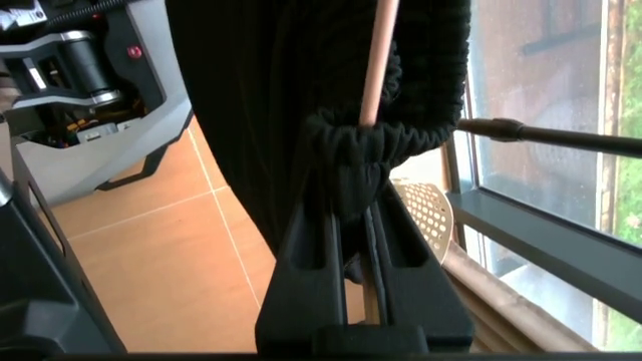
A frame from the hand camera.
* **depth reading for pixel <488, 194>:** 1.35 m
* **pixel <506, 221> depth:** 1.15 m
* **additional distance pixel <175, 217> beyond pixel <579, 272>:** 0.24 m
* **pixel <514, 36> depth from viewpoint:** 1.18 m
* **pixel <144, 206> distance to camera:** 1.06 m
